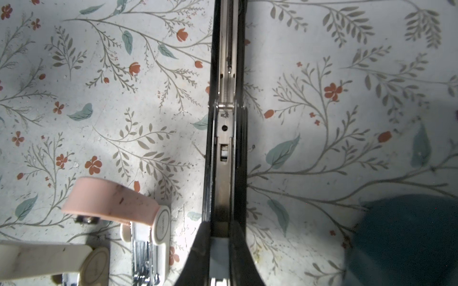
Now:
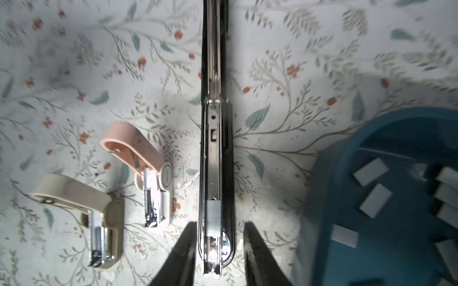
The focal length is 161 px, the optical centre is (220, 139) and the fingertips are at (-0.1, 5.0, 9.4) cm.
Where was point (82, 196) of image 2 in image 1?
[45, 263]
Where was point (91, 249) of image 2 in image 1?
out of view
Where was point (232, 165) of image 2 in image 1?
[247, 210]
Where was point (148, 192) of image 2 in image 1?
[137, 247]
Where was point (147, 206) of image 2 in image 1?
[136, 262]
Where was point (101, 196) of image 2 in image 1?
[76, 251]
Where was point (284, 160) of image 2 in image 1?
[316, 210]
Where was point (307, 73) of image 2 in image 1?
[352, 96]
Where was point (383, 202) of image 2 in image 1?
out of view
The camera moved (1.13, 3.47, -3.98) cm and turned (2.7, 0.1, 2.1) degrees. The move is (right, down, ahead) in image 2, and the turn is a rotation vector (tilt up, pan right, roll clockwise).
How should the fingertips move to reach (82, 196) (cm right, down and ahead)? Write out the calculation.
In image 1: (45, 263)
Lens distortion: small
With the camera's turn undone = (45, 263) rotated by (-2.7, -0.1, -2.1) degrees = (42, 283)
Shift in y = 283 - 196 = 87 px
Pixels from centre = 283 - 139 = 144 px
Depth = (focal length × move down - pixels from centre × move ahead) / shift = (161 × 3.47 - 144 × (-3.98)) / 87 = (558.67 - (-573.12)) / 87 = 1131.79 / 87 = 13.0 cm
Right of the camera ≈ -11.2 cm
Down from the camera ≈ 4.4 cm
Offset = (right, down, depth) - fingertips = (-11.2, 4.4, 13.0) - (-0.1, 5.0, 9.4) = (-11.1, -0.6, 3.6) cm
Between the fingers? no
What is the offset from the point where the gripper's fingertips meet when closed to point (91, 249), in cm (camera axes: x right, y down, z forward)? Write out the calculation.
In image 1: out of view, so can't triangulate
Estimated depth ≈ 15.7 cm
Right of the camera ≈ -12.6 cm
Down from the camera ≈ 10.1 cm
Offset = (right, down, depth) - fingertips = (-12.6, 10.1, 15.7) - (-0.1, 5.0, 9.4) = (-12.5, 5.1, 6.3) cm
Between the fingers? no
